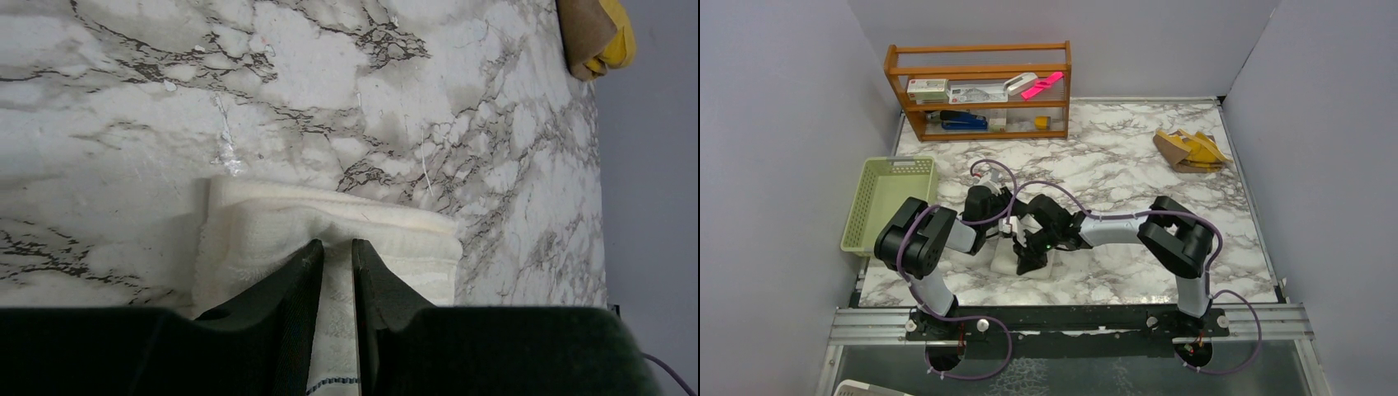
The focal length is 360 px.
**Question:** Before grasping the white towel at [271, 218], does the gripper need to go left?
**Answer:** Yes

